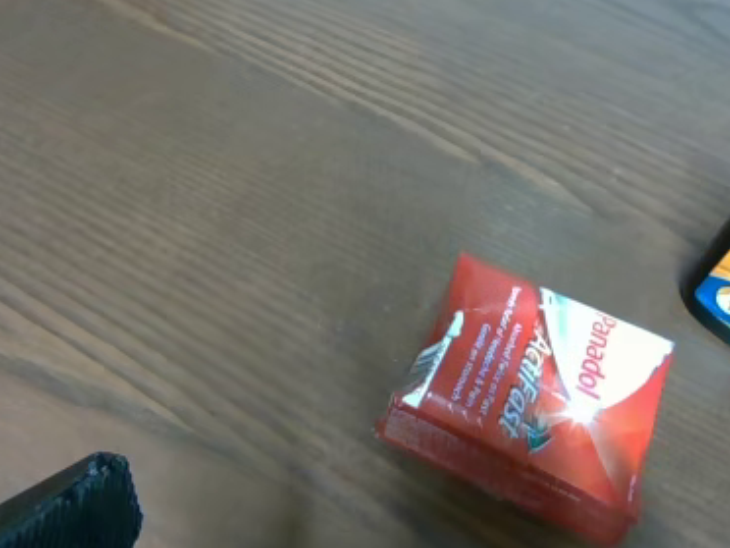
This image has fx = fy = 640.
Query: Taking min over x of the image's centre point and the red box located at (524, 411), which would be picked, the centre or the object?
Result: the centre
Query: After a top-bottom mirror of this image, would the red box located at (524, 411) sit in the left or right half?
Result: right
